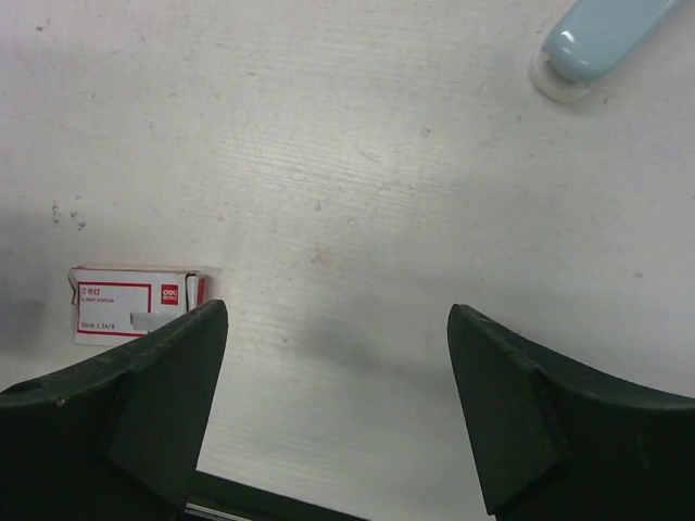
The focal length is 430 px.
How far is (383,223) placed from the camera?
0.205 meters

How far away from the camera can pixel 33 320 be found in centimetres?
23.3

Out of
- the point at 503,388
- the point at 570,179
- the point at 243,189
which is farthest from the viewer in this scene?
the point at 243,189

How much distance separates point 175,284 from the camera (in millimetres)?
212

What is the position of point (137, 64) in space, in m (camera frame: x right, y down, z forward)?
(-0.108, -0.101, 0.220)

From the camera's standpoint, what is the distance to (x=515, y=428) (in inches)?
3.69

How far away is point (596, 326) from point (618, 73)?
114 mm

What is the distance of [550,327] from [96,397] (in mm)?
185

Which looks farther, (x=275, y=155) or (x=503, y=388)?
(x=275, y=155)

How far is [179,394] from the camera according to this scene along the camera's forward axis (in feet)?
0.353

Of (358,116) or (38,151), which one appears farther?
(38,151)

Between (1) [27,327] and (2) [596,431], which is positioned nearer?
(2) [596,431]

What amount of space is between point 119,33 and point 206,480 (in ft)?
0.786

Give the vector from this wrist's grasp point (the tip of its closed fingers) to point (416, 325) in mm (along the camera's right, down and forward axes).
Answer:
(37, 13, 55)

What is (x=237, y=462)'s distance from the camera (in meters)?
0.220

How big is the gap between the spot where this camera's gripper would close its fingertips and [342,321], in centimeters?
6.1

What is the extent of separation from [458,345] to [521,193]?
0.093 meters

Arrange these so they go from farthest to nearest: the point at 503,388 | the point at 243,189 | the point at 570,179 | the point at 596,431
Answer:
the point at 243,189 > the point at 570,179 > the point at 503,388 > the point at 596,431

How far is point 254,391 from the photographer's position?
8.54 inches

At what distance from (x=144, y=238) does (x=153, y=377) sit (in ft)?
0.489

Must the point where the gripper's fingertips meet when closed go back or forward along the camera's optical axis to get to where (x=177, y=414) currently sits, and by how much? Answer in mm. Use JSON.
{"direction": "back", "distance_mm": 43}

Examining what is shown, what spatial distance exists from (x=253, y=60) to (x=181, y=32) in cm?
4.2

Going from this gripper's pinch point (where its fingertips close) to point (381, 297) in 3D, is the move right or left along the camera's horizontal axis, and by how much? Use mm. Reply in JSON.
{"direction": "right", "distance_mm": 20}

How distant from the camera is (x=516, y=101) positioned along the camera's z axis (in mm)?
195

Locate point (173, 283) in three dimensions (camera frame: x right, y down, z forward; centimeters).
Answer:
(-8.6, 1.2, 21.3)

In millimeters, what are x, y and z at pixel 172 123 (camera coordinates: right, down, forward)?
(-89, -70, 218)

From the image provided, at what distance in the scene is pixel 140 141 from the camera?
0.221 meters
